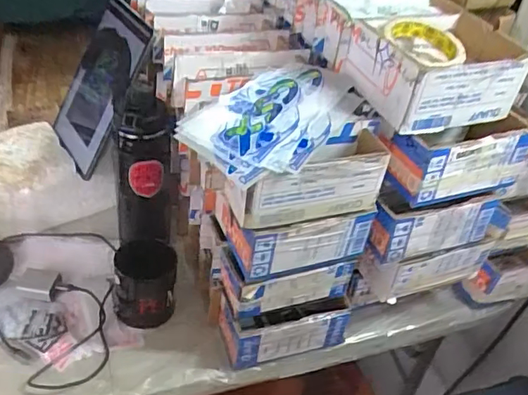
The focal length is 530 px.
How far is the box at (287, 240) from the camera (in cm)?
61.4
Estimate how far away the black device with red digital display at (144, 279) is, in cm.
71.5
